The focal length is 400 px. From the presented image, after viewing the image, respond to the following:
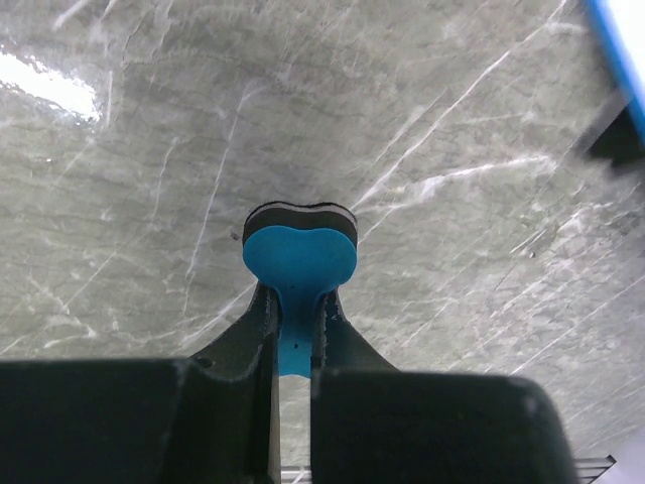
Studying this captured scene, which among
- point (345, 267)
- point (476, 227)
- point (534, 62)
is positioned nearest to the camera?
point (345, 267)

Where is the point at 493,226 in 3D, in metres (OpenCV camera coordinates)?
(0.112, -0.012, 0.255)

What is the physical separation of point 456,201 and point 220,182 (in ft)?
0.447

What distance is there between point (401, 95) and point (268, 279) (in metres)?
0.115

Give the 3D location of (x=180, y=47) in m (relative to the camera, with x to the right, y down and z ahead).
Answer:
(-0.052, -0.073, 0.145)

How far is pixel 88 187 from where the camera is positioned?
0.161 metres

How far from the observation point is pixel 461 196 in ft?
0.760

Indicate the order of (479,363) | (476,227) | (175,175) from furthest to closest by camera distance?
(479,363)
(476,227)
(175,175)

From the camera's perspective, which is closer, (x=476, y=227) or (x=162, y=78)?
(x=162, y=78)

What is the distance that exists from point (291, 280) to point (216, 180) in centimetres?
7.8

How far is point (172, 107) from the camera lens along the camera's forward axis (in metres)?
0.155

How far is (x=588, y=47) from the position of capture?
0.670ft

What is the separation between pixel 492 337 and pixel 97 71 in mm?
327

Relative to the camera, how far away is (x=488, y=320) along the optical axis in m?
0.314

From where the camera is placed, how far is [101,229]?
0.172 m

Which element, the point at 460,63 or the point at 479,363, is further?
the point at 479,363

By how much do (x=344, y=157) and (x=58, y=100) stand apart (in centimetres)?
11.8

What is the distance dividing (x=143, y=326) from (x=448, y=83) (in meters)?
0.198

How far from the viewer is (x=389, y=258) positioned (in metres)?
0.240

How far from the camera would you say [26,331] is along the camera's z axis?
0.615ft

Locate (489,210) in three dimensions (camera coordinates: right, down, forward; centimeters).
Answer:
(10.5, -2.1, 24.6)

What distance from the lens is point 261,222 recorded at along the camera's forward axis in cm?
12.0

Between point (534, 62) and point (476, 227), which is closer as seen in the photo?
point (534, 62)
